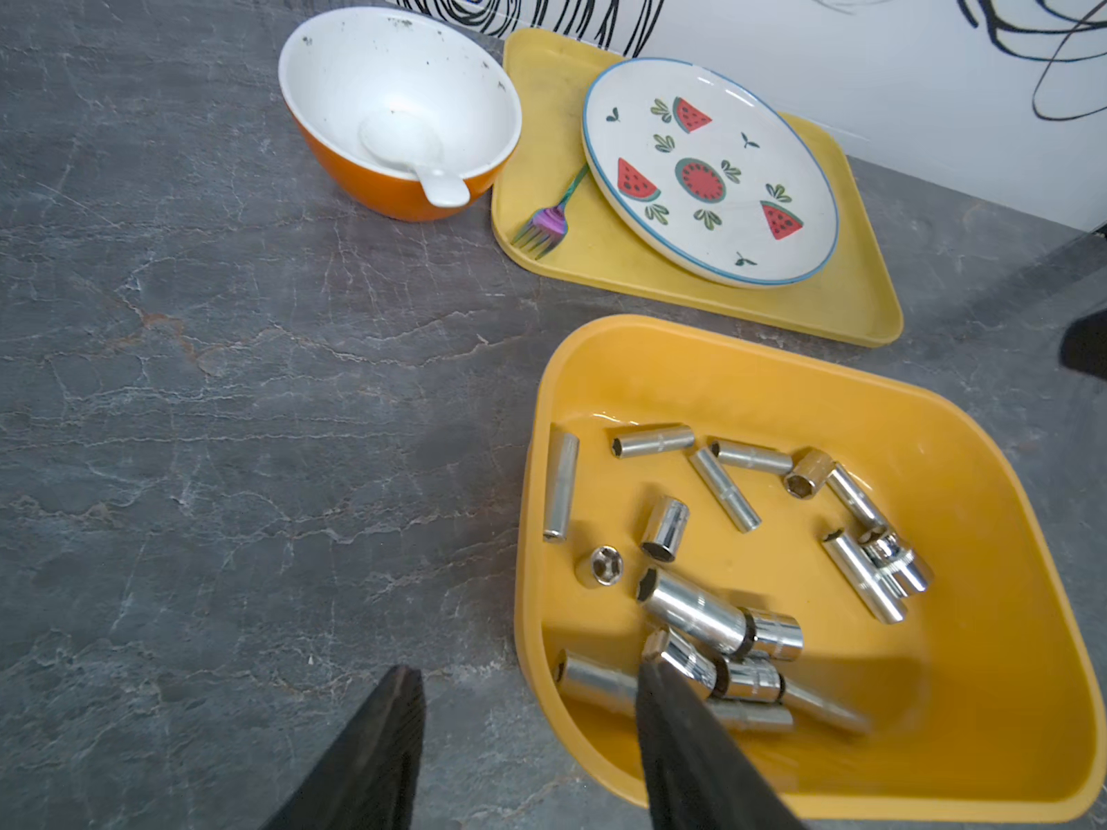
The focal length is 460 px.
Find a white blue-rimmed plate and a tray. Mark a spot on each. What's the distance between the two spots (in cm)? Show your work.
White blue-rimmed plate: at (706, 171), depth ≈ 35.0 cm
Tray: at (973, 687), depth ≈ 22.2 cm
Offset in the image plane ≈ 30.7 cm
Depth offset = 35.0 − 22.2 = 12.8 cm
Total distance = √(offset in the image plane² + depth offset²) = √(30.7² + 12.8²) = 33.3 cm
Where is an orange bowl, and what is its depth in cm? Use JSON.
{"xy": [364, 61], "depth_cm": 25.7}
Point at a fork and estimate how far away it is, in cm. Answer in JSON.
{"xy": [544, 232], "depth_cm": 28.5}
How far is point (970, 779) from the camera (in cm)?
18.8
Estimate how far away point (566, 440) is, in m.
0.224
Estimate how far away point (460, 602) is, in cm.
20.0
